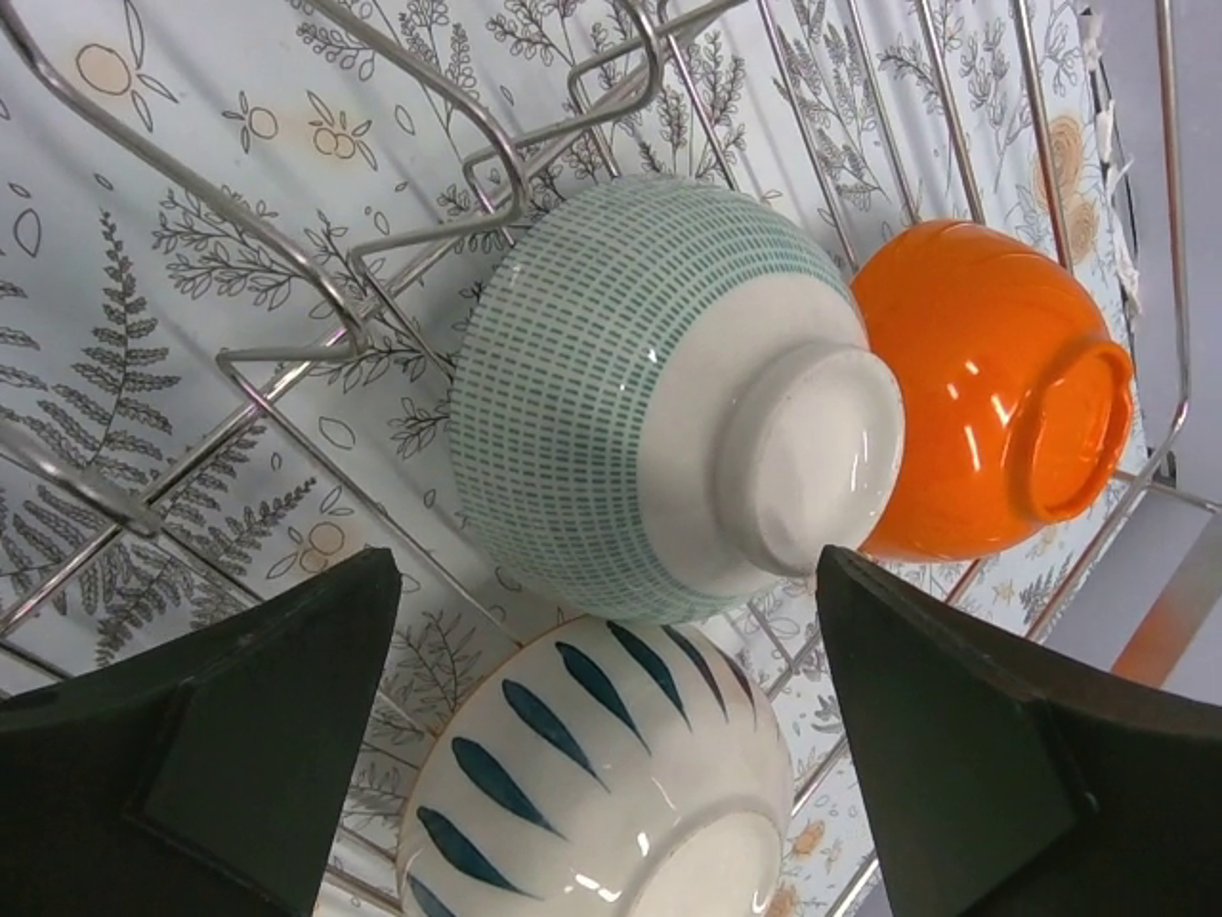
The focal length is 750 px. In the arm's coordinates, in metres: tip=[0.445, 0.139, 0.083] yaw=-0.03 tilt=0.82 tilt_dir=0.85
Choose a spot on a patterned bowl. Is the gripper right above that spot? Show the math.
Patterned bowl: at (608, 778)
Spot straight below the gripper: (591, 555)
Error right in the picture ≈ 0.001 m
Error up in the picture ≈ -0.051 m
Picture right, in the arm's axes = (cos(yaw), sin(yaw)) = (cos(-0.03), sin(-0.03)) = (1.000, -0.030)
Picture up, in the arm's axes = (-sin(yaw), cos(yaw)) = (0.030, 1.000)
Move = error right · picture right + error up · picture up = 0.001 · (1.000, -0.030) + (-0.051) · (0.030, 1.000) = (-0.001, -0.051) m
Goal = tip + move = (0.445, 0.139) + (-0.001, -0.051) = (0.444, 0.088) m
Distance to move = √((-0.001)² + (-0.051)²) = 0.051 m
Lined up (within 0.02 m)? 0.051 ≥ 0.02, so no
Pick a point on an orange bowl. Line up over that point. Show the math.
Orange bowl: at (1007, 363)
Spot straight below the gripper: (591, 555)
Error right in the picture ≈ 0.125 m
Error up in the picture ≈ 0.031 m
Picture right, in the arm's axes = (cos(yaw), sin(yaw)) = (cos(-0.03), sin(-0.03)) = (1.000, -0.030)
Picture up, in the arm's axes = (-sin(yaw), cos(yaw)) = (0.030, 1.000)
Move = error right · picture right + error up · picture up = 0.125 · (1.000, -0.030) + 0.031 · (0.030, 1.000) = (0.126, 0.027) m
Goal = tip + move = (0.445, 0.139) + (0.126, 0.027) = (0.571, 0.166) m
Distance to move = √(0.126² + 0.027²) = 0.129 m
Already lined up (within 0.02 m)? 0.129 ≥ 0.02, so no
